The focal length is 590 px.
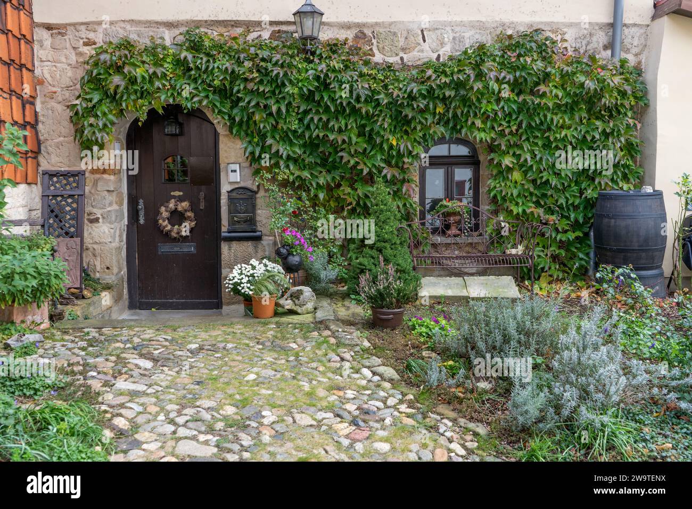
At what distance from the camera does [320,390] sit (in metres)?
3.76

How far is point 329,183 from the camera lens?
6.41 meters

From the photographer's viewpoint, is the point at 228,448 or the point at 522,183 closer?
the point at 228,448

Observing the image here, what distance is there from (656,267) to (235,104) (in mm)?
4678

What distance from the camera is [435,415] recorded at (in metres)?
3.47

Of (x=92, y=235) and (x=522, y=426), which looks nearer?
(x=522, y=426)

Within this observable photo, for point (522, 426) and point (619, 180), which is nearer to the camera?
point (522, 426)

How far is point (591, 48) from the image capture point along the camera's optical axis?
21.4ft

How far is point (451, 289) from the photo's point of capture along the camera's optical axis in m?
6.06

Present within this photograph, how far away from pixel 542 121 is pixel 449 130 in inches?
39.9

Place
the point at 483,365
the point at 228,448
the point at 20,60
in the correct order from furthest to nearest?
the point at 20,60 → the point at 483,365 → the point at 228,448

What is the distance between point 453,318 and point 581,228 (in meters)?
2.66

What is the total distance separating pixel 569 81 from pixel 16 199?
568 cm

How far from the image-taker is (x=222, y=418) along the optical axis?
3277 mm

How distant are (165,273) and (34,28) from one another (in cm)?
285

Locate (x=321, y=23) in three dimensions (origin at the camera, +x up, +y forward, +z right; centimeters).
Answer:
(245, 630, -26)

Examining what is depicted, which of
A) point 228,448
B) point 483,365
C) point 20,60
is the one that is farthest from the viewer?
point 20,60

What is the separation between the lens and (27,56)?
19.6 feet

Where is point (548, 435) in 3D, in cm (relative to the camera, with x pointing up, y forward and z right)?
(-97, 317, 108)

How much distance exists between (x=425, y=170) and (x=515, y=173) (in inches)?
38.3

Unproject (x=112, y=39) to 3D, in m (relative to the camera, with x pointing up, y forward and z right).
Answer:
(2.24, 6.19, -2.43)

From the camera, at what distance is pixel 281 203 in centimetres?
628

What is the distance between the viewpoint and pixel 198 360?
4.25 meters
